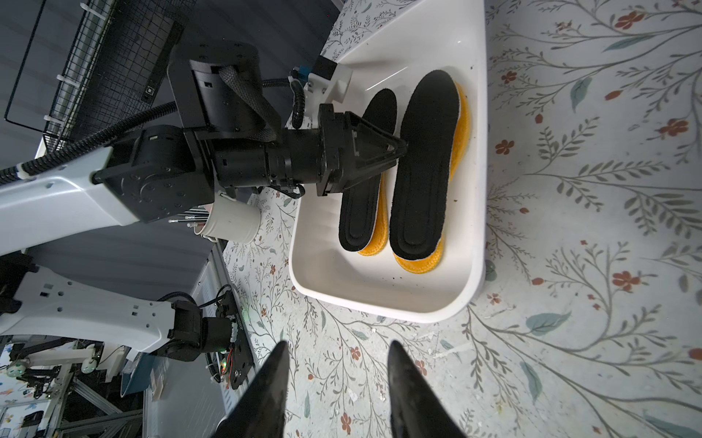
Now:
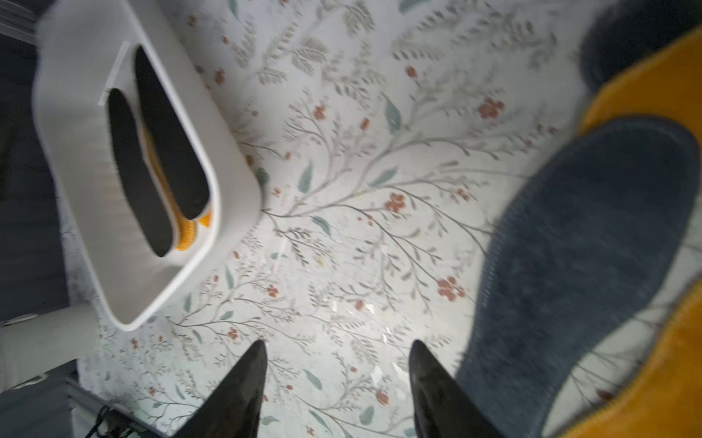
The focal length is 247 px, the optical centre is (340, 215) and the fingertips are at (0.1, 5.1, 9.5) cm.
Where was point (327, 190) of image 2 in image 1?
[567, 358]
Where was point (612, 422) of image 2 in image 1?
out of view
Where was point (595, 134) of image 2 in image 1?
out of view
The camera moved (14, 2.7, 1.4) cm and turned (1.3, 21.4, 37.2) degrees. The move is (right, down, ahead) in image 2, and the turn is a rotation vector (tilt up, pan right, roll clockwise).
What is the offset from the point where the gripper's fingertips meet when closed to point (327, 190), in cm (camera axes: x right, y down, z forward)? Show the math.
Match in image 1: (567, 358)
Lens distortion: small
Corrected for the turn = (567, 358) rotated by (-1.3, -21.4, -37.2) degrees = (469, 226)
Disparity in x = 469 - 327 = 142 px
Pixels from centre = 469 - 340 = 129 px
Depth = (focal length * move right - pixels from centre * move ahead) / disparity = (247 * 14 - 129 * 1.4) / 142 = (3458 - 180.6) / 142 = 3277.4 / 142 = 23.1 cm
Right of the camera = (x - centre x) * depth / focal length = (327 - 340) * 23.1 / 247 = -1.2 cm
Down from the camera = (y - centre y) * depth / focal length = (190 - 215) * 23.1 / 247 = -2.3 cm
From the fingertips = (right, down, depth) - fingertips = (-1.2, -2.3, 23.1) - (0.1, 5.1, 9.5) = (-1.3, -7.4, 13.6) cm
Would closing now pinch that exact spot? no
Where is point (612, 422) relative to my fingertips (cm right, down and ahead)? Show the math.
Match in image 1: out of view, so can't triangulate
Depth by eye ~ 15.2 cm
Right of the camera ~ 16.8 cm
Down from the camera ~ 12.0 cm
From the fingertips = (right, down, depth) - fingertips = (16.8, 12.0, 15.2) - (0.1, 5.1, 9.5) = (16.7, 6.9, 5.7) cm
Would closing now pinch that exact spot? no
